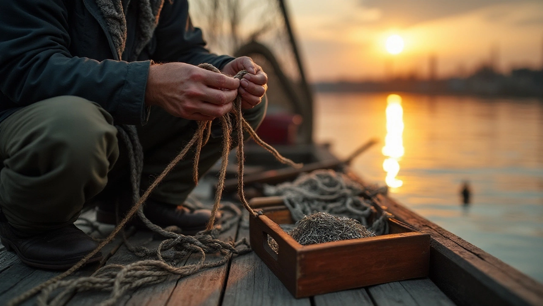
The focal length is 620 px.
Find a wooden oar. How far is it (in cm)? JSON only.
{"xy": [294, 172], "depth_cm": 154.5}
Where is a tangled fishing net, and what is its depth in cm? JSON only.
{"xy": [331, 199], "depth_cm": 110.5}
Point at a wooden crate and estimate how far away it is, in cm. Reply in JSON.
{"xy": [339, 256], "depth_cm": 75.8}
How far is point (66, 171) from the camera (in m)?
0.747
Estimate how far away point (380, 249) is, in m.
0.779
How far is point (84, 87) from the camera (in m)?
0.794
